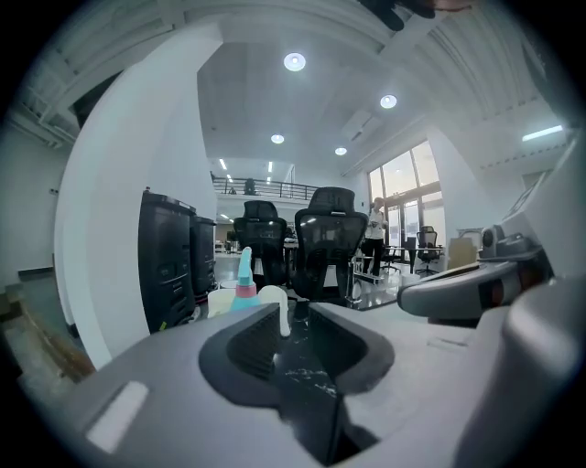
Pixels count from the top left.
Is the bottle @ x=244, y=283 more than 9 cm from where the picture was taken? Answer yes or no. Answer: yes
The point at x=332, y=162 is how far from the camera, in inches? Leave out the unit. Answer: 235.9
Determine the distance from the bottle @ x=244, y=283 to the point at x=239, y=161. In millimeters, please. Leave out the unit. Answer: 7338
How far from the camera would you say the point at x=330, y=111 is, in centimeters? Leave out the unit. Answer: 359.5
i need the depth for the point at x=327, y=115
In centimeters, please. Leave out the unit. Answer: 376.2
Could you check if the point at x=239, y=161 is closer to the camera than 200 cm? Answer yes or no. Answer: no
